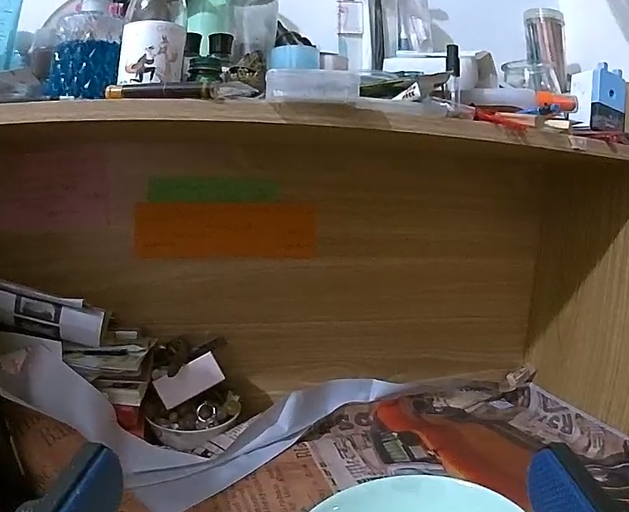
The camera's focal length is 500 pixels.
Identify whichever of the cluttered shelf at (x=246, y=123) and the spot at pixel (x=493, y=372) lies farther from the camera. The spot at pixel (x=493, y=372) is deeper.
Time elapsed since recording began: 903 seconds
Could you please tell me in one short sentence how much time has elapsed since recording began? 903 seconds have elapsed since recording began.
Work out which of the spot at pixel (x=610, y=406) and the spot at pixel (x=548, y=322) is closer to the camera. The spot at pixel (x=610, y=406) is the nearer one.
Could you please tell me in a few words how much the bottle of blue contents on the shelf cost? Sorry, the photo can't show that.
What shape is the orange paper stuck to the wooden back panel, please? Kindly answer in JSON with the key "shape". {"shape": "rectangle"}
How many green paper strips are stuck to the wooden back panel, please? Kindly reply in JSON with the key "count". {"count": 1}
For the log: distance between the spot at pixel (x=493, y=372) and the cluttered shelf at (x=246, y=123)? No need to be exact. ~0.51 m
